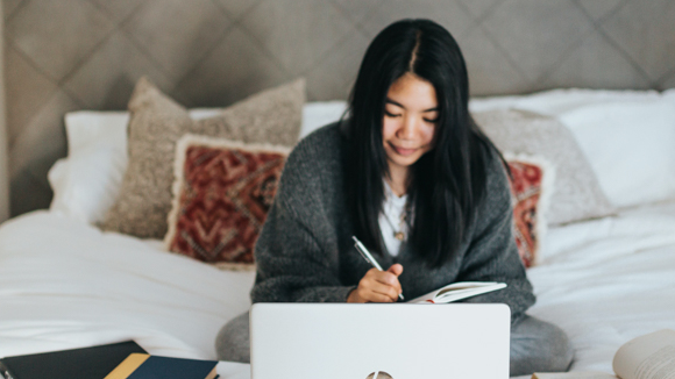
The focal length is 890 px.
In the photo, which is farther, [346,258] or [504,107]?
[504,107]

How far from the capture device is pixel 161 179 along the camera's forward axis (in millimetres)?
2392

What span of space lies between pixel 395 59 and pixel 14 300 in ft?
2.97

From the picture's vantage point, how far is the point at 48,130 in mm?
2750

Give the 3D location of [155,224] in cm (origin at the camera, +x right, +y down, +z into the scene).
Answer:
(-48, 9, 237)

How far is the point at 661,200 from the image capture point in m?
2.60

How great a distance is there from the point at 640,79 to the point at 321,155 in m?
1.47

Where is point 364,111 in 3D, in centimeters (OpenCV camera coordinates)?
(5, -14, 160)

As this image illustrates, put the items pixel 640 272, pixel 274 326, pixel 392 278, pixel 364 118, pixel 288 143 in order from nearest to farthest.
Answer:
pixel 274 326 < pixel 392 278 < pixel 364 118 < pixel 640 272 < pixel 288 143

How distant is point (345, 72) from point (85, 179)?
32.8 inches

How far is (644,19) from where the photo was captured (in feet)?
8.89

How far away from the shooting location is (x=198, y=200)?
2.26 meters

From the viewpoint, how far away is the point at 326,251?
5.30ft

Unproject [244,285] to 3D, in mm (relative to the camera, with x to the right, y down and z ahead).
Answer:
(-214, 222, 2061)

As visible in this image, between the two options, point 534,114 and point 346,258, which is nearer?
point 346,258

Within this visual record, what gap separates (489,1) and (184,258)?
1.23 meters

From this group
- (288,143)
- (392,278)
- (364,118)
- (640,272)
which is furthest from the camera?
(288,143)

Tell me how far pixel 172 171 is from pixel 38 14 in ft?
2.39

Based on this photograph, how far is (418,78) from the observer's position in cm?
156

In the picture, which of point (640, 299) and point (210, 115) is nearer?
point (640, 299)

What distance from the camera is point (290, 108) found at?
2.50 m

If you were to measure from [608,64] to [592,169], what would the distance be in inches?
16.7

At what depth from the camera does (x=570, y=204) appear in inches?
92.2
